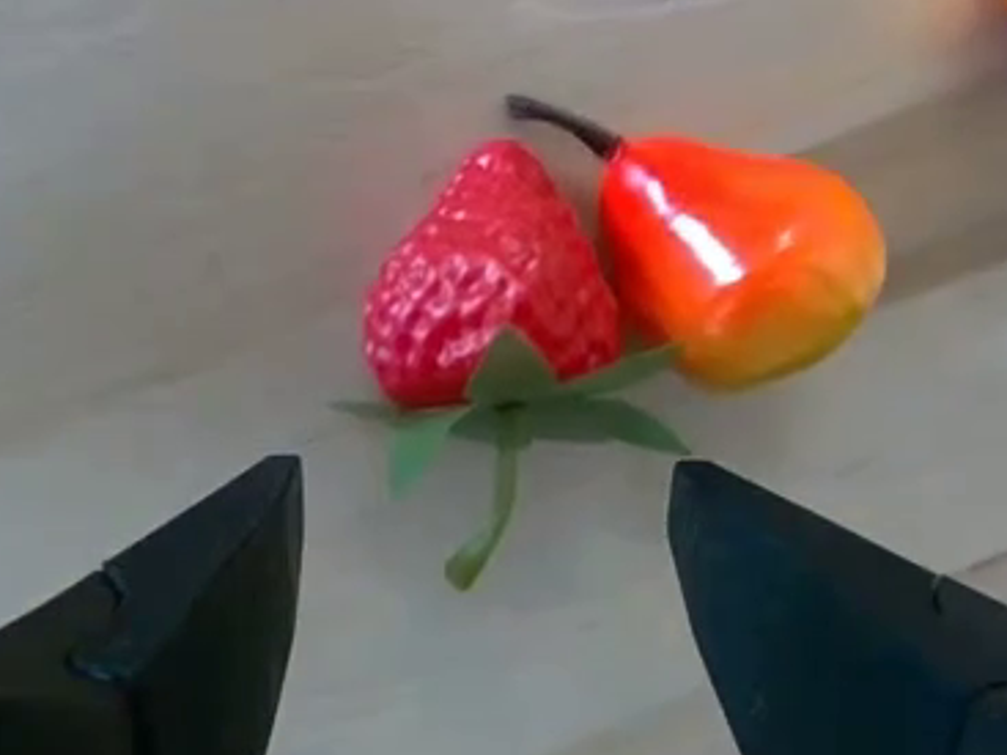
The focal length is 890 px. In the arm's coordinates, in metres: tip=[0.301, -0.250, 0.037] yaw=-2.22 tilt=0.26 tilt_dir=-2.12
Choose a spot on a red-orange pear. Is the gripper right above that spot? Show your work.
Red-orange pear: at (744, 259)
Where the gripper would land: (434, 436)
Gap right in the image ≈ 0.030 m
Gap up in the image ≈ 0.029 m
Image right, in the arm's axes = (cos(yaw), sin(yaw)) = (cos(-2.22), sin(-2.22)) = (-0.605, -0.797)
Image up, in the arm's axes = (-sin(yaw), cos(yaw)) = (0.797, -0.605)
Move = gap right * image right + gap up * image up = 0.030 * (-0.605, -0.797) + 0.029 * (0.797, -0.605) = (0.005, -0.041) m
Goal = tip + move = (0.301, -0.250) + (0.005, -0.041) = (0.306, -0.291) m
Length of the move = sqrt(0.005^2 + (-0.041)^2) = 0.041 m
Lined up (within 0.02 m)? 0.041 >= 0.02, so no
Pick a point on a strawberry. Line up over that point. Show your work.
Strawberry: at (473, 284)
Where the gripper would land: (434, 436)
Gap right in the image ≈ -0.003 m
Gap up in the image ≈ 0.028 m
Image right, in the arm's axes = (cos(yaw), sin(yaw)) = (cos(-2.22), sin(-2.22)) = (-0.605, -0.797)
Image up, in the arm's axes = (-sin(yaw), cos(yaw)) = (0.797, -0.605)
Move = gap right * image right + gap up * image up = -0.003 * (-0.605, -0.797) + 0.028 * (0.797, -0.605) = (0.024, -0.015) m
Goal = tip + move = (0.301, -0.250) + (0.024, -0.015) = (0.325, -0.265) m
Length of the move = sqrt(0.024^2 + (-0.015)^2) = 0.028 m
Already lined up (within 0.02 m)? 0.028 >= 0.02, so no
